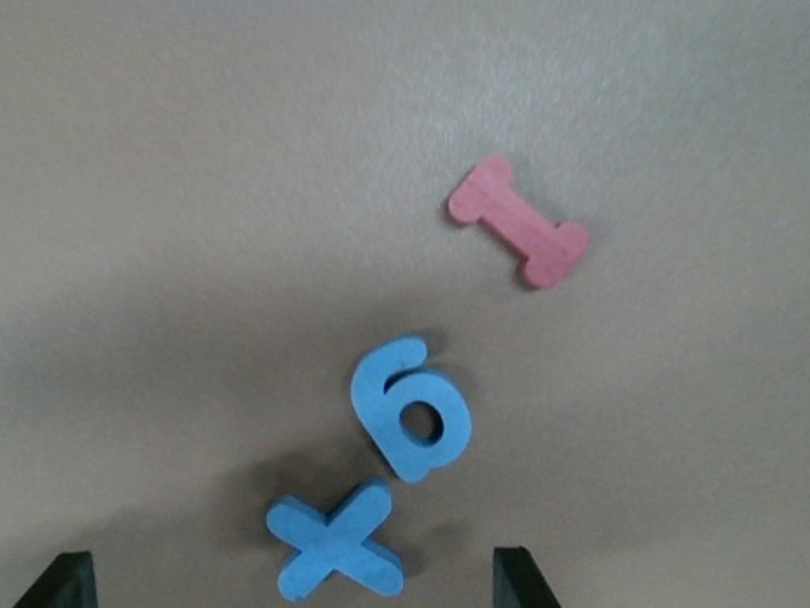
* **claw tip to the red letter at (519, 222) distance:** 3.8 in
